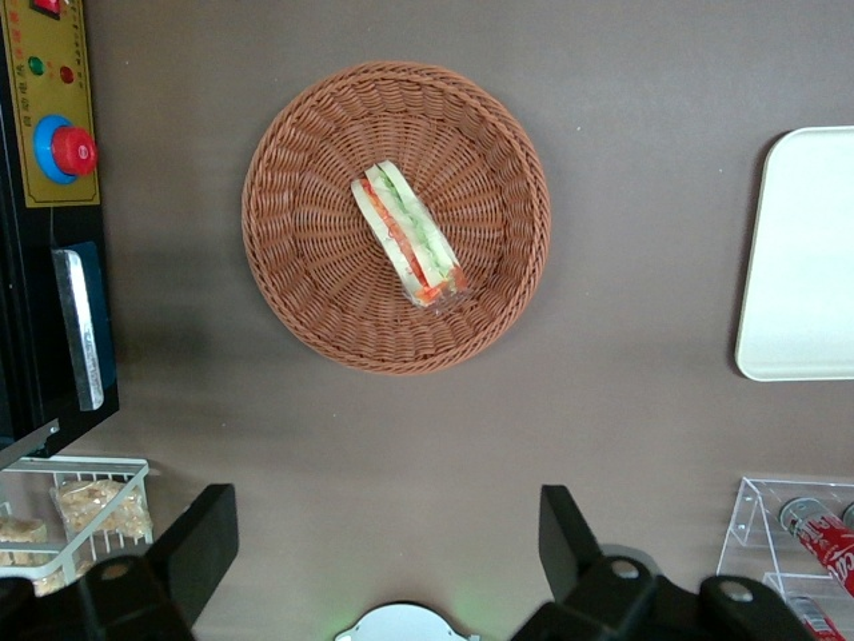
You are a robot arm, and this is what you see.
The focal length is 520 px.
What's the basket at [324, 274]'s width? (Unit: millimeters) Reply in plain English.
In reality, the basket at [324, 274] is 289 millimeters wide.
